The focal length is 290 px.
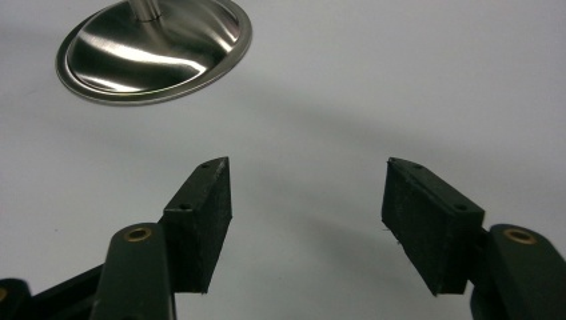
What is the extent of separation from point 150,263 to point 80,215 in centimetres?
11.3

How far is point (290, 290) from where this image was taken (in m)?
0.118

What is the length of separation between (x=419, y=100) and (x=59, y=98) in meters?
0.230

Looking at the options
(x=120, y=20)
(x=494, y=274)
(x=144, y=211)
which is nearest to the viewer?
(x=494, y=274)

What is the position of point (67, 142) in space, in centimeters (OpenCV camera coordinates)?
(-12.5, -1.0, 16.7)

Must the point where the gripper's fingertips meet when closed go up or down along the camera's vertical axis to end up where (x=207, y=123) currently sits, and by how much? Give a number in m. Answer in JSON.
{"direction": "up", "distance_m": 0.028}

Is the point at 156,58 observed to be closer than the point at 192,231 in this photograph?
No

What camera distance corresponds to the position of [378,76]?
18.9 cm

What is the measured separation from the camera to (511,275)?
0.051 metres

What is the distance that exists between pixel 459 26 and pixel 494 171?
13.2 centimetres

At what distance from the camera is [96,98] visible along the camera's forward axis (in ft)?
0.603

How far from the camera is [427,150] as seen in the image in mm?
155

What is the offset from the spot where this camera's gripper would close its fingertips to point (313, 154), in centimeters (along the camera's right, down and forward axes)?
(0.7, -1.0, 4.3)

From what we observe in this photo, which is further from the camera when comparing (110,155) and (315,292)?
(110,155)

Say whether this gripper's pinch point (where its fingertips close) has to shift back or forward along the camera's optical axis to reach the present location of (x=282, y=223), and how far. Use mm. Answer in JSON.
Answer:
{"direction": "forward", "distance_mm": 22}

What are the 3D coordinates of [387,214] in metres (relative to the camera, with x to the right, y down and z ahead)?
(0.034, 0.017, 0.093)

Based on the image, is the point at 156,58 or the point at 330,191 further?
the point at 156,58

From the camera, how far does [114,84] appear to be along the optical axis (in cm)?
18.8

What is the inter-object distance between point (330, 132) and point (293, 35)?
0.318ft

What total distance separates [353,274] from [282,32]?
0.178m

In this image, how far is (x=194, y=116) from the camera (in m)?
0.174

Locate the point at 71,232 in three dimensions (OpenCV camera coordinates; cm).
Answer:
(-9.9, 3.4, 13.5)

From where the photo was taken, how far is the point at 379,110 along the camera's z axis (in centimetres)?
17.2

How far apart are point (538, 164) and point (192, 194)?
0.560 ft

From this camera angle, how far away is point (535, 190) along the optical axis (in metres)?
0.139

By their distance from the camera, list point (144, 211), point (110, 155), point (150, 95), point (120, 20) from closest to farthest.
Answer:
point (144, 211) → point (110, 155) → point (150, 95) → point (120, 20)

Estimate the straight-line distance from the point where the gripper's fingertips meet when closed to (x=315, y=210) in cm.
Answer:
3.1
